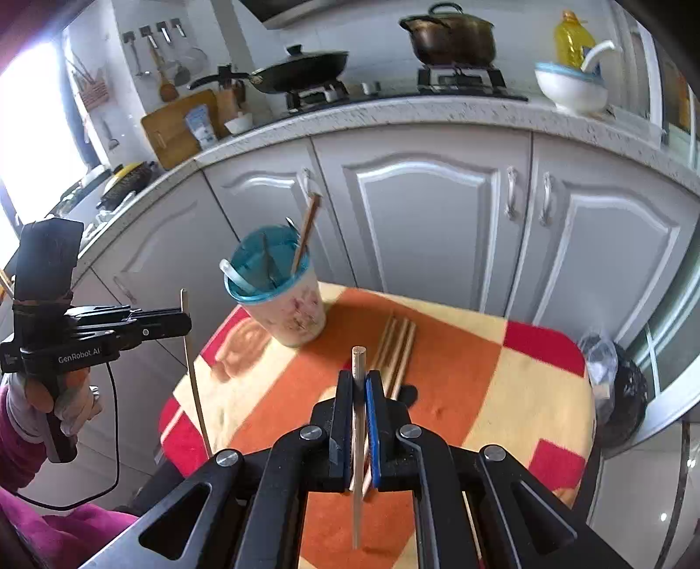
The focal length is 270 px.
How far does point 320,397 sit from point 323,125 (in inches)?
18.90

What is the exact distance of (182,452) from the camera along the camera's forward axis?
0.992 feet

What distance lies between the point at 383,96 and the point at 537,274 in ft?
1.651

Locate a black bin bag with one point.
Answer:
(621,385)

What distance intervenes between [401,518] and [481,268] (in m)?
0.536

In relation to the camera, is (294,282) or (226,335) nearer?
(294,282)

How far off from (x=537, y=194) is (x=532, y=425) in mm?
393

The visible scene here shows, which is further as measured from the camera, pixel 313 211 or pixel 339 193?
pixel 339 193

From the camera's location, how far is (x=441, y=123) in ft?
1.181

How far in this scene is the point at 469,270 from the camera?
592mm

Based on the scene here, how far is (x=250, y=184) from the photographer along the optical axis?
0.666 meters

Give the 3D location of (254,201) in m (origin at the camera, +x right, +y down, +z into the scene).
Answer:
(-0.290, -0.323, 0.714)

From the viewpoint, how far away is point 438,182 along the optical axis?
0.461 metres

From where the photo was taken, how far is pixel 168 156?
2.418ft

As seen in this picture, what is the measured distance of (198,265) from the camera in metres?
0.783

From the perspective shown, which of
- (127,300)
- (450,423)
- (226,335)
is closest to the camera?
(450,423)

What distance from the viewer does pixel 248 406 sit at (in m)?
0.339

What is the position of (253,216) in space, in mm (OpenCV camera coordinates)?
(-310, -296, 773)
